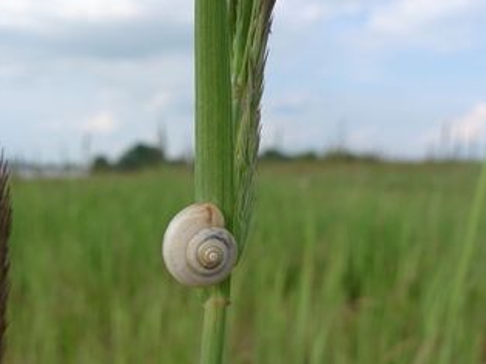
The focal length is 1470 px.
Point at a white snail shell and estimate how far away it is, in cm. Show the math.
Location: (199, 246)
Endpoints: (195, 204), (201, 286)
Size in pixels = sqrt((201 - 195)^2 + (286 - 204)^2) = 82 px
Physical size ≈ 1.5 cm
Distance from the camera = focal length * physical size / size in pixels = 1470 * 1.5 / 82 = 26.9 cm
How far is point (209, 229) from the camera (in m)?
0.269
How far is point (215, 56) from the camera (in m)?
0.268
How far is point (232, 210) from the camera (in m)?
0.269
